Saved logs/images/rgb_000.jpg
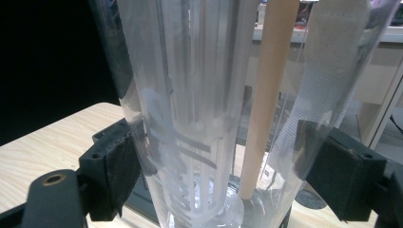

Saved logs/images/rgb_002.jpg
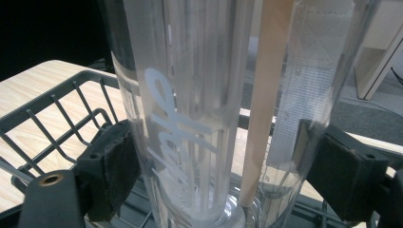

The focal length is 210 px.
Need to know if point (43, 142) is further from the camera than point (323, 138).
Yes

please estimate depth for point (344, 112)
121.5 cm

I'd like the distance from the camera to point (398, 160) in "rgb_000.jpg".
126.4 cm

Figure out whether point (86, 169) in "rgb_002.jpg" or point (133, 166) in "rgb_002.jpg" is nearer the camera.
Point (86, 169) in "rgb_002.jpg"

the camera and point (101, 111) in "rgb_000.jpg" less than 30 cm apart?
No

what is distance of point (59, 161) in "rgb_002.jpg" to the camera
23.7 cm

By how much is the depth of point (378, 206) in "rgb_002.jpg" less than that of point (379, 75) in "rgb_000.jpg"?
110.9 cm

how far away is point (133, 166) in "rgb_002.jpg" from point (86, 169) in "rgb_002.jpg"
2.3 cm

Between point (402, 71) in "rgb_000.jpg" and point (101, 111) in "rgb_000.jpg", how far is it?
147.7 cm

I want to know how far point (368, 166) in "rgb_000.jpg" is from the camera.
6.3 cm

